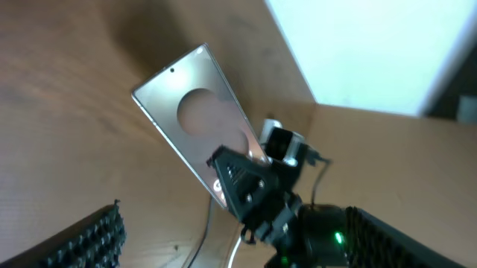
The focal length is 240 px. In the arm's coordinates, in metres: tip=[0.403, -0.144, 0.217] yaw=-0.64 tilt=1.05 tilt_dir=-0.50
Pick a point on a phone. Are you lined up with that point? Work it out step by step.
Phone: at (186, 100)
Spot straight below the gripper: (6, 128)
Error right in the image ≈ 0.090 m
Error up in the image ≈ 0.022 m
Image right, in the arm's axes = (cos(yaw), sin(yaw)) = (cos(-0.64), sin(-0.64)) = (0.802, -0.597)
Image up, in the arm's axes = (-sin(yaw), cos(yaw)) = (0.597, 0.802)
Move = error right × image right + error up × image up = 0.090 × (0.802, -0.597) + 0.022 × (0.597, 0.802) = (0.085, -0.036) m
Goal = tip + move = (0.403, -0.144) + (0.085, -0.036) = (0.488, -0.180) m
Distance to move = √(0.085² + (-0.036)²) = 0.092 m
Lined up (within 0.02 m)? 0.092 ≥ 0.02, so no
